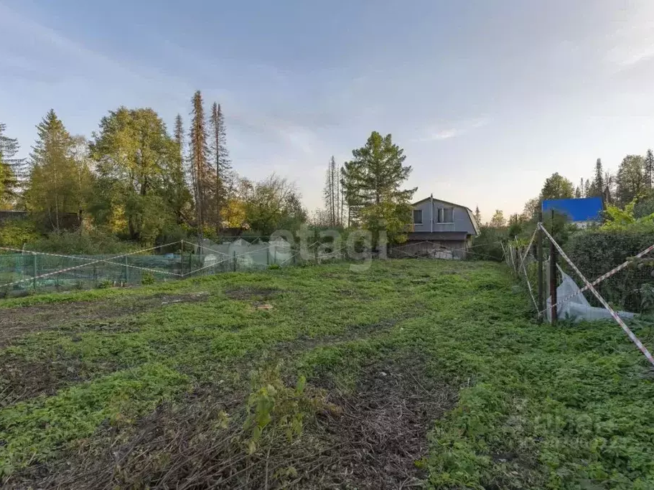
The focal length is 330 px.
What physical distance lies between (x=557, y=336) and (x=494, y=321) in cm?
122

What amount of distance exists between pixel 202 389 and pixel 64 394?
1331mm

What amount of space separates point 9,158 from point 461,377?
38471 mm

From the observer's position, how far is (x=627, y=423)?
90.6 inches

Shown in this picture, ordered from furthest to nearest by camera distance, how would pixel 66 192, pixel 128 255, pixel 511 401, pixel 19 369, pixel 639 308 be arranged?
1. pixel 66 192
2. pixel 128 255
3. pixel 639 308
4. pixel 19 369
5. pixel 511 401

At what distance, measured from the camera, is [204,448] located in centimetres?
209

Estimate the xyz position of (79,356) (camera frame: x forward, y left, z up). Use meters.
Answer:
(4.42, 3.33, -1.50)

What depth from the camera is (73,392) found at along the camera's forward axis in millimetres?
3300

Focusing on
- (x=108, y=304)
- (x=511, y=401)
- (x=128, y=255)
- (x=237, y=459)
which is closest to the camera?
(x=237, y=459)

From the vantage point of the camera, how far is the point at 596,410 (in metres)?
2.55

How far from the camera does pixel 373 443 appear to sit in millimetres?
2410

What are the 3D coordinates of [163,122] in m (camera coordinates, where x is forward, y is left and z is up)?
(23.99, 11.98, 8.99)

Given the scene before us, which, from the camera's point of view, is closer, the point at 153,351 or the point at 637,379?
the point at 637,379

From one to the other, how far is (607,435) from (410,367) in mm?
1936

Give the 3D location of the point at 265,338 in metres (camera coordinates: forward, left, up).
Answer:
(5.13, 0.96, -1.46)

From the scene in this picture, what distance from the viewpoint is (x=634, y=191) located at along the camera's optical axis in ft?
112

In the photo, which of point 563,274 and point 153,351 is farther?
point 563,274

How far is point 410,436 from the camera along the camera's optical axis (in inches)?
99.2

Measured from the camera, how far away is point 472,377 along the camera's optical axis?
3.44 metres

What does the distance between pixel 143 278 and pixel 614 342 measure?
41.3ft

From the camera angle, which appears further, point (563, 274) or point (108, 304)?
point (108, 304)

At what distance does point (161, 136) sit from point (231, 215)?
24.2ft

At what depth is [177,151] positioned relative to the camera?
2406cm
